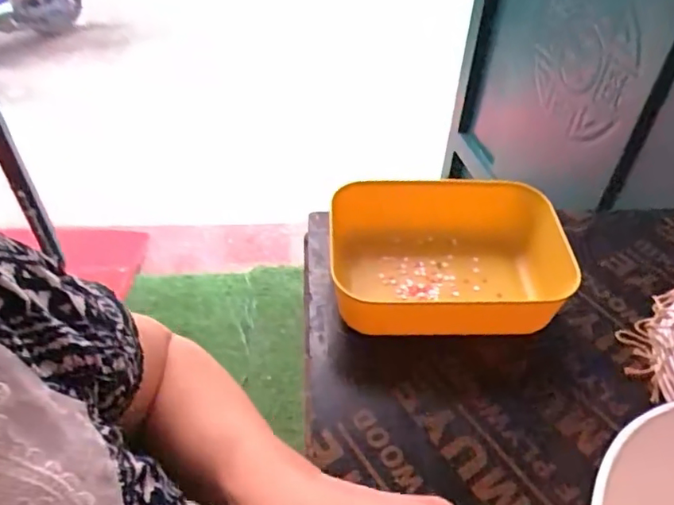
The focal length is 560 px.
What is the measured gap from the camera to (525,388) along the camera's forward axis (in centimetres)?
42.2

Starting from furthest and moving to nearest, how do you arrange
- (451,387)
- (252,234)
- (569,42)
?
(252,234)
(569,42)
(451,387)

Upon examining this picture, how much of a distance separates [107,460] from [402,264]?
0.31 m

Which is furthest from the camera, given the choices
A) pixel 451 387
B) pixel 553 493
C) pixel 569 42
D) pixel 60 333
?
pixel 569 42

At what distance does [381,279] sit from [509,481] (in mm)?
194

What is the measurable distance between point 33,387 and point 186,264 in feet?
5.30

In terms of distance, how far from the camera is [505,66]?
1.22 meters

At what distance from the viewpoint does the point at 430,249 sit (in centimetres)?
53.9

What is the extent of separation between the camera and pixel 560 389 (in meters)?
0.42

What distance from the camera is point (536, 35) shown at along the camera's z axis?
113.7 centimetres

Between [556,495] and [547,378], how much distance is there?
91mm

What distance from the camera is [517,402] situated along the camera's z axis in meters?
0.41

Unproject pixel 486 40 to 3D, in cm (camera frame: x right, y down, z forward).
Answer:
(32.5, -46.1, 120.9)

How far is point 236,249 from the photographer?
1.75 metres

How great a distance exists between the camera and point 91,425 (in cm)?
25.7

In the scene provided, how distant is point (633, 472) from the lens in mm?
348

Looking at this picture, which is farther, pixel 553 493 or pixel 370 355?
pixel 370 355

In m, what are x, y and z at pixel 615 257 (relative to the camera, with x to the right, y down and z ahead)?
(0.264, 0.005, 0.523)

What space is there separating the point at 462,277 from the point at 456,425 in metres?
0.14

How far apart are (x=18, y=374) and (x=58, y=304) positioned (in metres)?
0.07

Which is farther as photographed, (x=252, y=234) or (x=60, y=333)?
(x=252, y=234)

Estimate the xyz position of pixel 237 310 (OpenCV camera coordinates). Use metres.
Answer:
(-0.277, 0.160, 1.551)

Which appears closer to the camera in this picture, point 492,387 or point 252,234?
point 492,387
